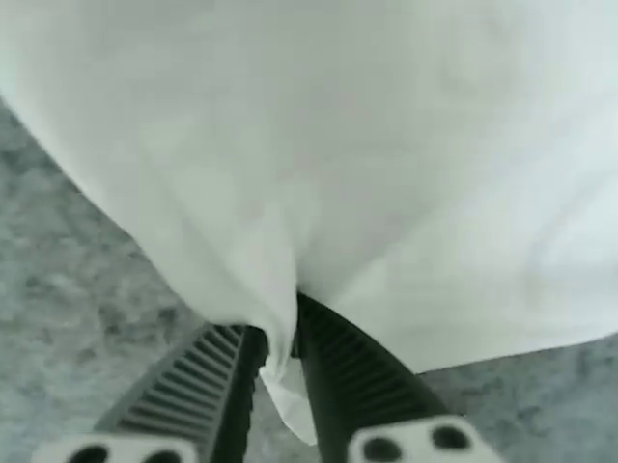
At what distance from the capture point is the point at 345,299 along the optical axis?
0.166 meters

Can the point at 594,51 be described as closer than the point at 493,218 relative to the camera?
Yes

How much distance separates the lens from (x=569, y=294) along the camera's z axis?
17.2 cm

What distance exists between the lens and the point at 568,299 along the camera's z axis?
0.567 feet

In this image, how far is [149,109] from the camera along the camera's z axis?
12.0cm

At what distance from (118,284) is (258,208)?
4.8 centimetres

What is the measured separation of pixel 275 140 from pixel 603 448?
0.206 m

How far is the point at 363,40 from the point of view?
94 millimetres

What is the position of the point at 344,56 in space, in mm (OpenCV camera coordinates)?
(10, -47, 116)

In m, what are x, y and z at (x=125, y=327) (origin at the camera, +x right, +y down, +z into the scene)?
(-0.051, 0.026, 0.123)

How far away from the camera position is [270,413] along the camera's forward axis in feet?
0.566

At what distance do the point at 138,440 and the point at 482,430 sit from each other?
0.138 meters

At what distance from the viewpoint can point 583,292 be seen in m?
0.172

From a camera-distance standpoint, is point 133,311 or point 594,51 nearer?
point 594,51

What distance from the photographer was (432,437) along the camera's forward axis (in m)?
0.099

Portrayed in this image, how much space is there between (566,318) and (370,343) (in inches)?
3.70

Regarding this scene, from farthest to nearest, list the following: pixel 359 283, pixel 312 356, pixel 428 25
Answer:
pixel 359 283 → pixel 312 356 → pixel 428 25

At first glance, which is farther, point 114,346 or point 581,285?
point 581,285

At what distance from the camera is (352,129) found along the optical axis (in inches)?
5.11

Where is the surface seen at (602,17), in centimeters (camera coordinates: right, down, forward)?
(6.0, -4.4, 8.8)

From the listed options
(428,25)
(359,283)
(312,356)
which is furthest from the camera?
(359,283)

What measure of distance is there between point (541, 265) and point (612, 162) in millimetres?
44

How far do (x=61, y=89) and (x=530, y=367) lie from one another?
6.70 inches
